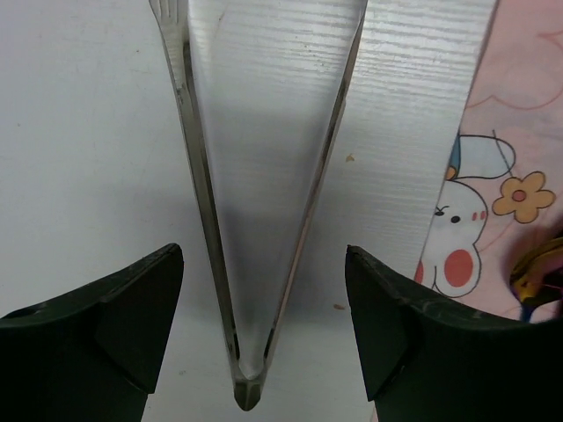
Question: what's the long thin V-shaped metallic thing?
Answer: pair of tongs

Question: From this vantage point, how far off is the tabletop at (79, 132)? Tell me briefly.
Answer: I'd say 7.6 inches.

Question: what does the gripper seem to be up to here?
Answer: reaching to pick up tongs

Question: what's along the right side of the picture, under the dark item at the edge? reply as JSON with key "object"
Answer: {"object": "pink cartoon-print mat or cloth"}

